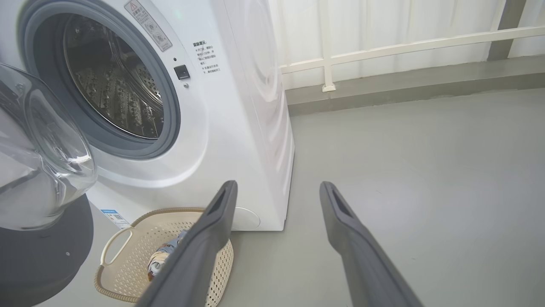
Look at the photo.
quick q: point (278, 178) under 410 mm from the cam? Nope
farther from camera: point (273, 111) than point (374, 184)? Nope
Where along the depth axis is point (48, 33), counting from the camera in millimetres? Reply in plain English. The depth is 381 mm.
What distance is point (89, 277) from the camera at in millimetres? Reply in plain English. Close to 639 mm.
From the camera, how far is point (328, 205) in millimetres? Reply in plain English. The depth is 93 mm.
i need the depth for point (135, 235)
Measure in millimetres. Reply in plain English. Approximately 574 mm.
